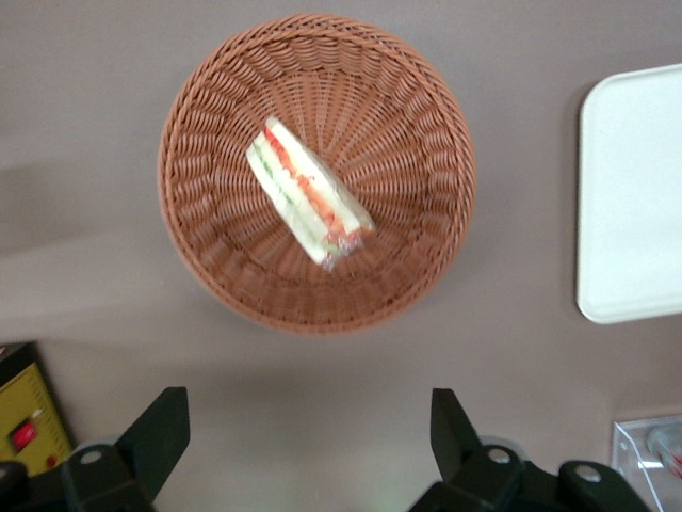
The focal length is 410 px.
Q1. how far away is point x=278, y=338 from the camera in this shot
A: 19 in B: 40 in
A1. A

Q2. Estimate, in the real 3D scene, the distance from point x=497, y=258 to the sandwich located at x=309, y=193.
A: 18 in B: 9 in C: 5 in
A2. B

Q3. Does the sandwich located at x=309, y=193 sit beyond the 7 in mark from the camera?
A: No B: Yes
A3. B

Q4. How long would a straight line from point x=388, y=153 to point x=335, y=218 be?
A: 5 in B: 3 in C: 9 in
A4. A

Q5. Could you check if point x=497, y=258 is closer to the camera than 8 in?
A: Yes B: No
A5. B

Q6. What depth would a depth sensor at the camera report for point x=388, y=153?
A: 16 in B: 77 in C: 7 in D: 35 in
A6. A

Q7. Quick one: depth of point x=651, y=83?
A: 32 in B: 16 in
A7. B

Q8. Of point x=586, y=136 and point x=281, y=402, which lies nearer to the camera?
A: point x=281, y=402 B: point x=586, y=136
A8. B

